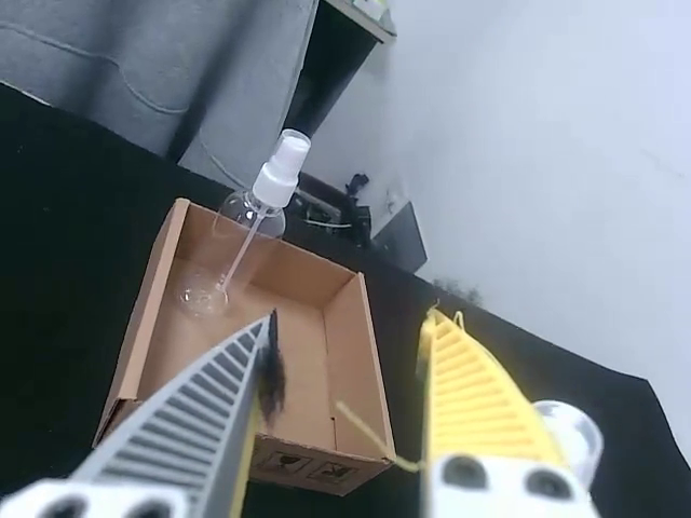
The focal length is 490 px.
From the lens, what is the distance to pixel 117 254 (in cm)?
34.8

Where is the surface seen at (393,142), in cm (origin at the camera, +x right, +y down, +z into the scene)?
(19.5, -35.3, 158.6)

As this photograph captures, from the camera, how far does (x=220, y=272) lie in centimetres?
34.0

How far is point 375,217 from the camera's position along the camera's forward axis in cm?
158.1

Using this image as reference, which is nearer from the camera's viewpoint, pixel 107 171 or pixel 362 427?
pixel 362 427

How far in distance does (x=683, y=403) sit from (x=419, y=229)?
77.6 cm

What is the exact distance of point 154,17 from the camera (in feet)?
1.608

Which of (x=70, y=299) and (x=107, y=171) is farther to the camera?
(x=107, y=171)

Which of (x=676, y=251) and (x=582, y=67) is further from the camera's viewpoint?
(x=582, y=67)

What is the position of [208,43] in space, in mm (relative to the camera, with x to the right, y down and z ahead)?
(-130, -218, 515)

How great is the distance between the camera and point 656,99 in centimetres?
84.4

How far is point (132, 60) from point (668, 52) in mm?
881

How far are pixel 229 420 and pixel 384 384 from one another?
12.94 inches

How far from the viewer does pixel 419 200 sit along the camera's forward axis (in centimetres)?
139.3

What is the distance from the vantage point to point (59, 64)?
501 millimetres

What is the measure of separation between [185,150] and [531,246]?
0.693m

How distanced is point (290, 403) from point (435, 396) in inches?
10.23

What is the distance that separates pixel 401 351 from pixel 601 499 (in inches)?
9.52

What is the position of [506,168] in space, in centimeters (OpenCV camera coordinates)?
(39.4, -18.8, 111.4)

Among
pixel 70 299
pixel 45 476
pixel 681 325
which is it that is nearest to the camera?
pixel 45 476

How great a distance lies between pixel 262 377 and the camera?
0.114 meters

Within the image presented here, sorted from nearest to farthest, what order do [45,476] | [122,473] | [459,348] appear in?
1. [122,473]
2. [459,348]
3. [45,476]

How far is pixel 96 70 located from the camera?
1.688ft
